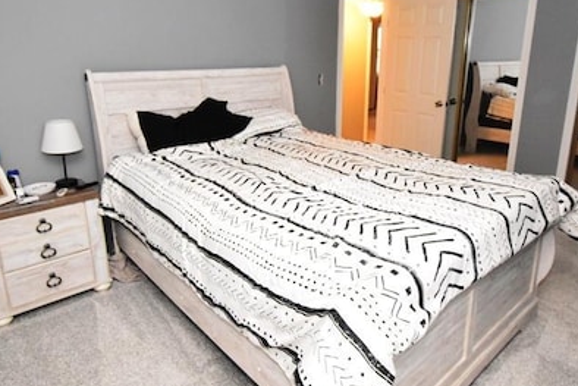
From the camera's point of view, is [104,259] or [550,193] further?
[104,259]

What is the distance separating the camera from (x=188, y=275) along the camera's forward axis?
1992 millimetres

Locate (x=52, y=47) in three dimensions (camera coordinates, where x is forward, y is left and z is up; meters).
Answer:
(2.56, 1.49, 0.93)

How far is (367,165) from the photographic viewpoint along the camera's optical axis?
243 cm

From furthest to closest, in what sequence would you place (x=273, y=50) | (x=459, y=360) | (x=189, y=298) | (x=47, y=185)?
1. (x=273, y=50)
2. (x=47, y=185)
3. (x=189, y=298)
4. (x=459, y=360)

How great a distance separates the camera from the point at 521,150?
3.83 meters

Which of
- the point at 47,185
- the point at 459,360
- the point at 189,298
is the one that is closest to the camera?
the point at 459,360

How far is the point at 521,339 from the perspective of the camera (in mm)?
2234

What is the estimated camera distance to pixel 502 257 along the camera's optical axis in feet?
5.66

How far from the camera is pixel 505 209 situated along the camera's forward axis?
1.78 metres

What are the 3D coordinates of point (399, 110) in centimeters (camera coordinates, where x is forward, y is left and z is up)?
(451, -127, 95)

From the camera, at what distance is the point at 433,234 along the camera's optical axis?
5.01 ft

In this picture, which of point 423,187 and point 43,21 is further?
point 43,21

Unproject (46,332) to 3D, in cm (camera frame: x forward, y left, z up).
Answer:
(240, 135, -76)

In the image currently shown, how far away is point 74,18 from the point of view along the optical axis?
8.50ft

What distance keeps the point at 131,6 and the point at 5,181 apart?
54.8 inches

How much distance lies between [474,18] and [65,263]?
4.60 m

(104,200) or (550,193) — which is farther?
(104,200)

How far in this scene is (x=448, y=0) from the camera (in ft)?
12.5

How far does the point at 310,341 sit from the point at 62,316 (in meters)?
1.90

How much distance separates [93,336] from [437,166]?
217 cm

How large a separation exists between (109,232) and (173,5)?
1.75 metres

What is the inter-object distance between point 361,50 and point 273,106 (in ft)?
8.02
